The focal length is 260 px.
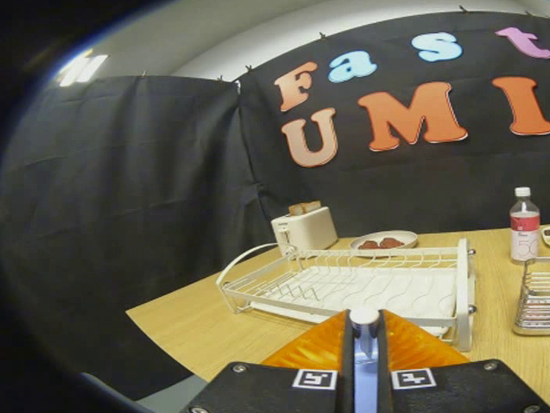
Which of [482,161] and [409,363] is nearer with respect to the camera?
[409,363]

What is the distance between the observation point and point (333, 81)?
0.87 meters

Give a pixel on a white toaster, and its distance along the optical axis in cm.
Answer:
(304, 229), 74.0 cm

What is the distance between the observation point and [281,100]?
1.07 metres

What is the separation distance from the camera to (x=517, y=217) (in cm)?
31.2

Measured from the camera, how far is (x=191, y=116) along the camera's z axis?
1122mm

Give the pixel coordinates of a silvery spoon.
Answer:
(364, 372)

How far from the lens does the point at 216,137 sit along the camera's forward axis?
120.2 centimetres

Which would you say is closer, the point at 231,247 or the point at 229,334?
the point at 229,334

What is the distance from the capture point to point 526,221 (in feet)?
0.97

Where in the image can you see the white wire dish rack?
(464, 286)

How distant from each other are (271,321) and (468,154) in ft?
2.41

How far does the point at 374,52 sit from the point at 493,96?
0.46 m

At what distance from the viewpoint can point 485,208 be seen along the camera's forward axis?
57.6cm

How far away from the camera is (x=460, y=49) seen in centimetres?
51.7

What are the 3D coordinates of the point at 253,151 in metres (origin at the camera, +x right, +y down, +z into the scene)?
(-0.120, -0.309, 1.249)

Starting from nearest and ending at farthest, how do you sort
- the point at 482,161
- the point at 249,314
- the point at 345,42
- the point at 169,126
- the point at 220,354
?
the point at 220,354, the point at 249,314, the point at 482,161, the point at 345,42, the point at 169,126

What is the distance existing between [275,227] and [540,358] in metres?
0.73

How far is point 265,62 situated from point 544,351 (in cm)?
147.9

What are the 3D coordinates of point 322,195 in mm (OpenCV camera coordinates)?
(185, -49, 1009)

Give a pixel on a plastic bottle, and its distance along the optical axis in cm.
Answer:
(524,224), 30.0 cm

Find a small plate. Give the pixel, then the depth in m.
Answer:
(398, 234), 0.709 m
